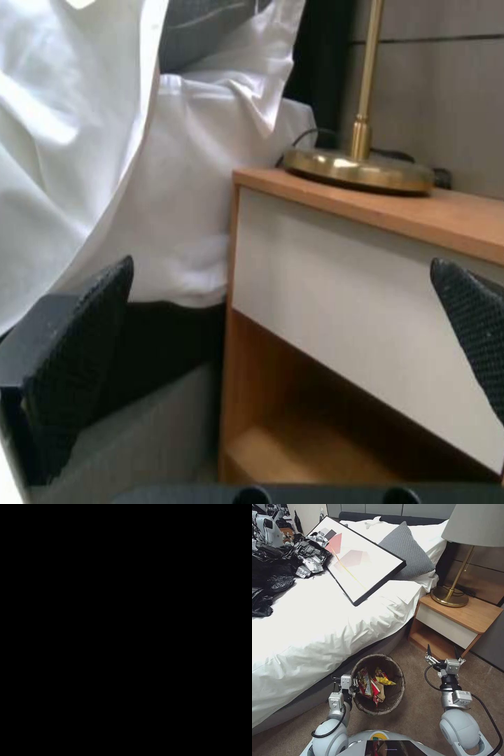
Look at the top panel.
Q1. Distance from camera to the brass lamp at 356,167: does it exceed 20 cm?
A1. Yep

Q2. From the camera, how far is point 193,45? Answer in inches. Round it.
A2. The camera is 19 in from point 193,45.

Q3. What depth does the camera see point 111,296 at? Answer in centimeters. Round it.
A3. The camera is 10 cm from point 111,296.

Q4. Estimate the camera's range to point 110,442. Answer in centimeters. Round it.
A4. It's about 48 cm away.

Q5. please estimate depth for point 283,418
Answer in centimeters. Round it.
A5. The camera is 68 cm from point 283,418.

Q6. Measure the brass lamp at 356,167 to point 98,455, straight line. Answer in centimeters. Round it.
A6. That's roughly 46 cm.

